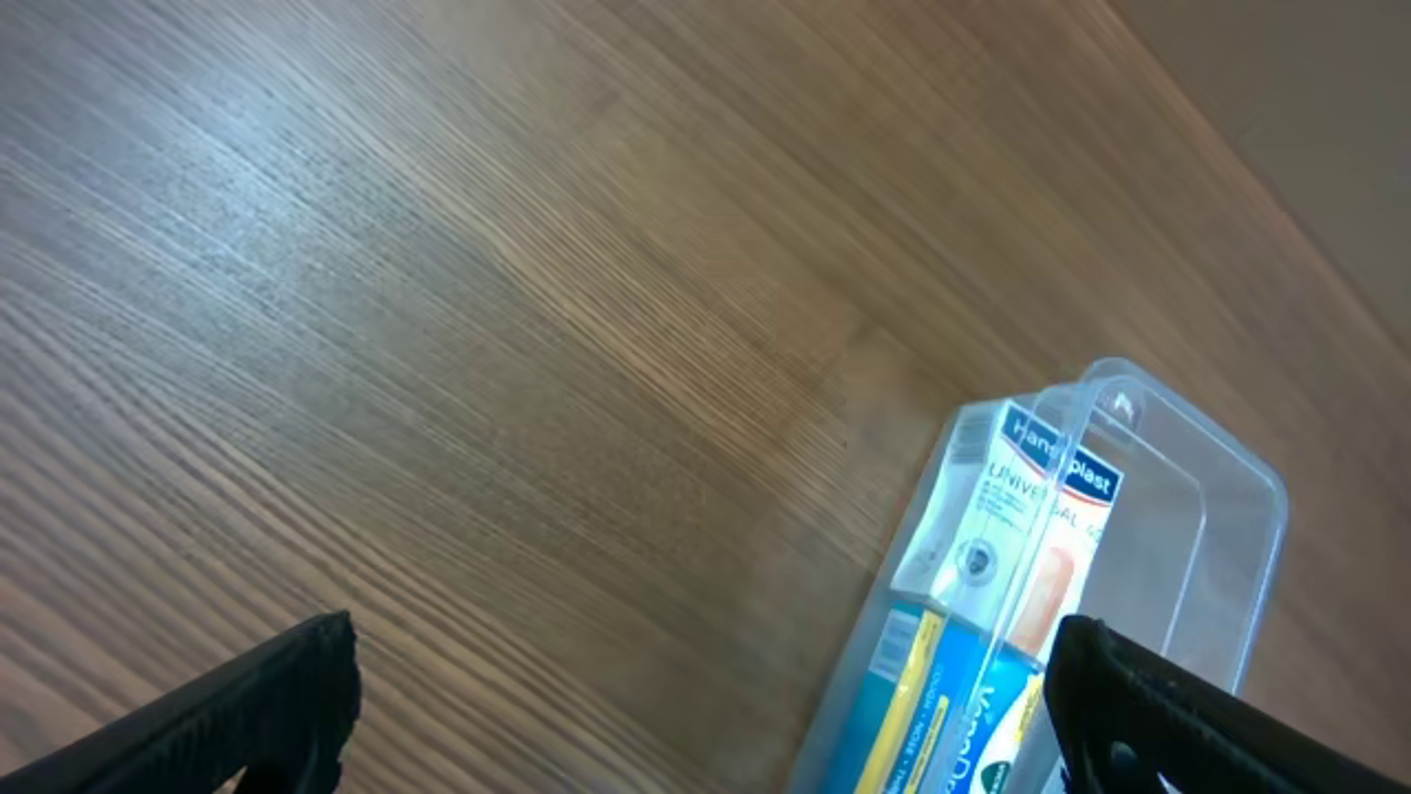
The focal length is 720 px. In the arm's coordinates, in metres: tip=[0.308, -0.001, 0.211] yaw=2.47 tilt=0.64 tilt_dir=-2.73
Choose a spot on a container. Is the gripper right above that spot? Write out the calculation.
Container: pixel (1193, 532)
Spot straight below the gripper: (527, 525)
Gap right in the image ≈ 0.261 m
Gap up in the image ≈ 0.002 m
Image right, in the arm's axes = (cos(yaw), sin(yaw)) = (cos(2.47), sin(2.47)) = (-0.783, 0.622)
Image up, in the arm's axes = (-sin(yaw), cos(yaw)) = (-0.622, -0.783)
Move = gap right * image right + gap up * image up = 0.261 * (-0.783, 0.622) + 0.002 * (-0.622, -0.783) = (-0.206, 0.161) m
Target = tip + move = (0.308, -0.001) + (-0.206, 0.161) = (0.102, 0.160) m
Distance to move = sqrt((-0.206)^2 + 0.161^2) = 0.261 m
Lined up (within 0.02 m)? 0.261 >= 0.02, so no
